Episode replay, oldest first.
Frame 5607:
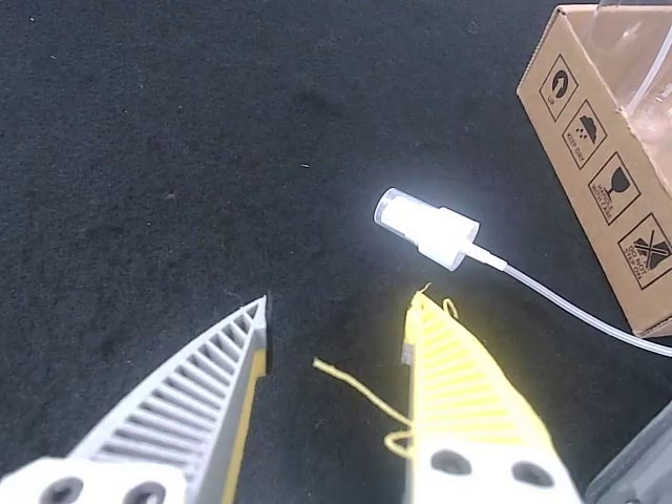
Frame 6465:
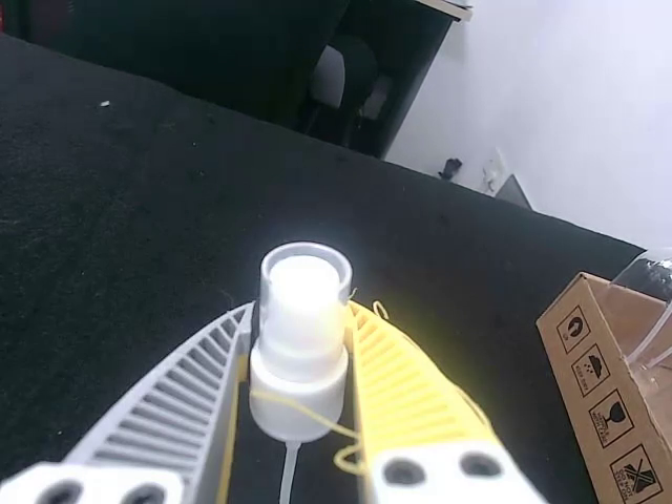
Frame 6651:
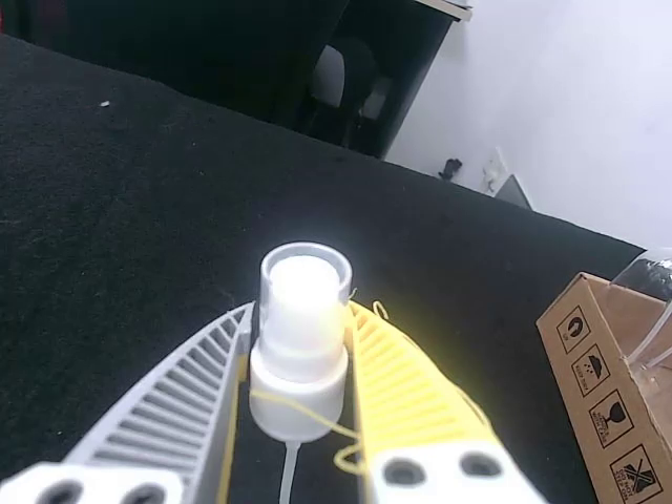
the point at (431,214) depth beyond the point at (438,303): 80 mm.
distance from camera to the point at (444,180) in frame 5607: 241 mm.
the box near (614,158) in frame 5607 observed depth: 202 mm.
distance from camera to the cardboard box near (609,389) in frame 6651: 256 mm.
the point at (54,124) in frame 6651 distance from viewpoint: 325 mm.
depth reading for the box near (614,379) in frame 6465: 255 mm.
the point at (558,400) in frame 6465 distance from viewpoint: 287 mm.
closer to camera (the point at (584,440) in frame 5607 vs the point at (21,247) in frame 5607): The point at (584,440) in frame 5607.
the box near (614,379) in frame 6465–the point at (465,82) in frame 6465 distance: 1387 mm.
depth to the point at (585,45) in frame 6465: 1146 mm.
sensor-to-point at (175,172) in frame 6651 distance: 329 mm.
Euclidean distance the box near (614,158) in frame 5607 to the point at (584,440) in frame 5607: 115 mm.
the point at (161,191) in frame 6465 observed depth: 309 mm.
